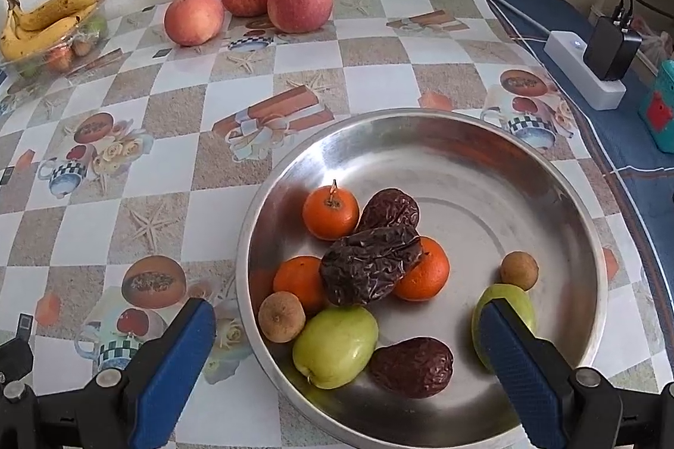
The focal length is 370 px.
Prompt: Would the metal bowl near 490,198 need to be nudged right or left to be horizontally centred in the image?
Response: left

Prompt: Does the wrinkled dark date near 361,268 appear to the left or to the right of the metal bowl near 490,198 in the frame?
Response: left

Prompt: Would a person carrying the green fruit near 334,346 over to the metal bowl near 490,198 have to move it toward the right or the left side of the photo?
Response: right

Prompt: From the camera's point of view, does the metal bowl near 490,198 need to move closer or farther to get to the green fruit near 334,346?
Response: closer

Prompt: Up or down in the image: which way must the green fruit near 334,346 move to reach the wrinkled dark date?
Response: up

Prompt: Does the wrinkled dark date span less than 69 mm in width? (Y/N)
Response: Y

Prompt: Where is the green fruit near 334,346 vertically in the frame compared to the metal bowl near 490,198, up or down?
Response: down

